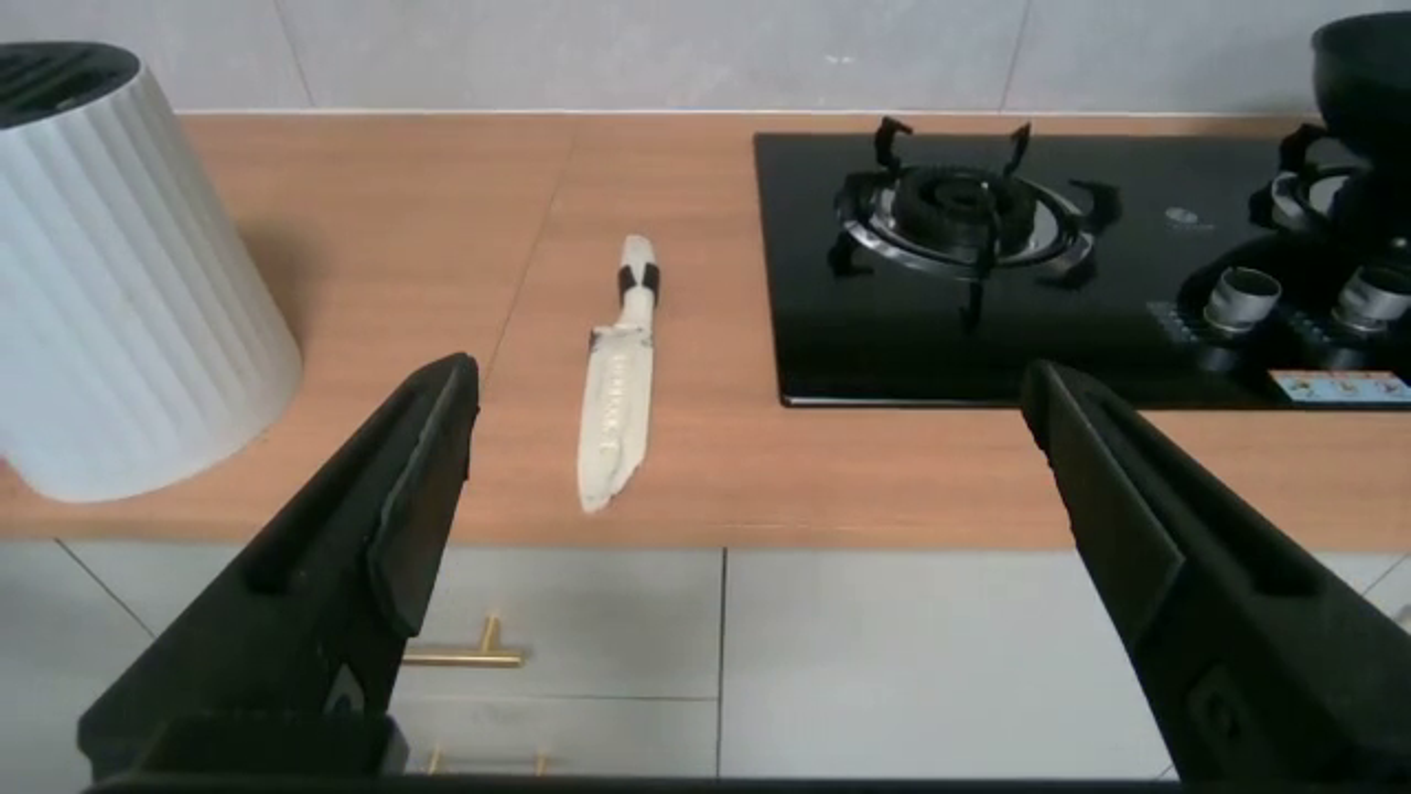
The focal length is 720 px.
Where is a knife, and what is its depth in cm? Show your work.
Position in the image: (618, 398)
Edges: (587, 371), (651, 377)
Apparent size = √((651 − 587)² + (377 − 371)²) = 64 px
Real size ≈ 4.0 cm
Depth = focal length × real size / apparent size = 720 × 4.0 / 64 = 45.0 cm
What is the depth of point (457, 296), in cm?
53.1
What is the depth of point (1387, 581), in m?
0.39
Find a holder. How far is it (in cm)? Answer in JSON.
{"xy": [122, 276], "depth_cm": 34.8}
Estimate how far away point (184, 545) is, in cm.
39.0
